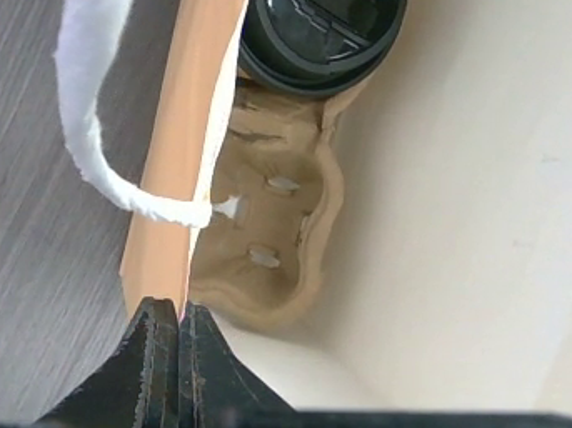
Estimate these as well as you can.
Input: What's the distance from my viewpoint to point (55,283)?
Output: 37.3 centimetres
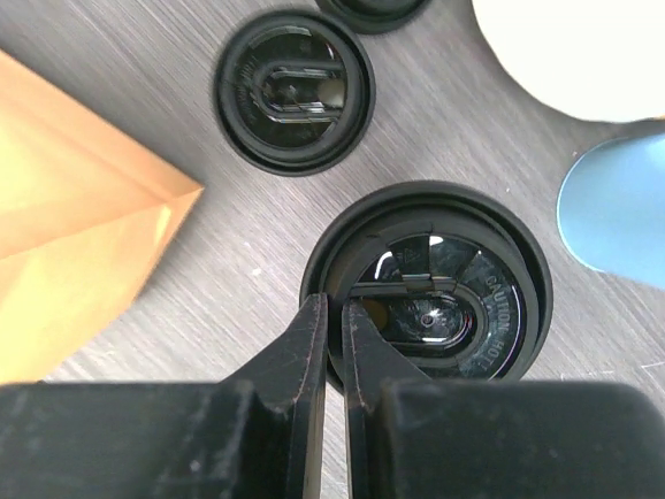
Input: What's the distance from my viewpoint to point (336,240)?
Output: 15.0 centimetres
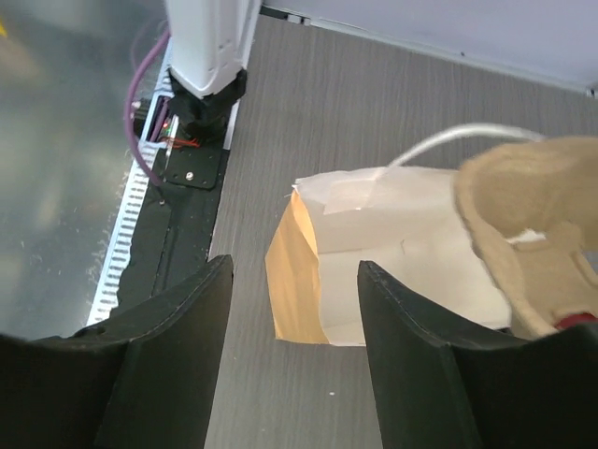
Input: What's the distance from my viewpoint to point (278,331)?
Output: 45.9 centimetres
